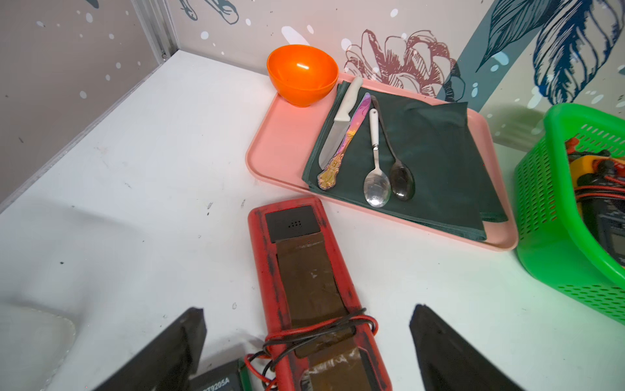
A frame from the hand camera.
1. If the robot was trying to centre the dark cloth located at column 438, row 152, did its aim overshoot to the left?
yes
2. Which side of the frame should the arm head for if it wants to avoid the dark cloth located at column 438, row 152: right or left?
left
